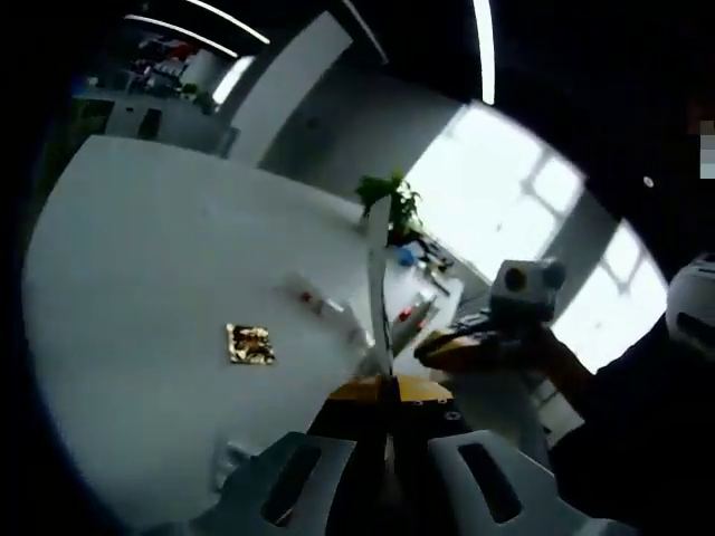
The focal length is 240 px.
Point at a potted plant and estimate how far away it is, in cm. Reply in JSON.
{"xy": [373, 189], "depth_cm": 114.5}
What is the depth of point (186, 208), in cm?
37.5
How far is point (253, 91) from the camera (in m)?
1.63
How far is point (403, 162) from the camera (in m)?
2.50
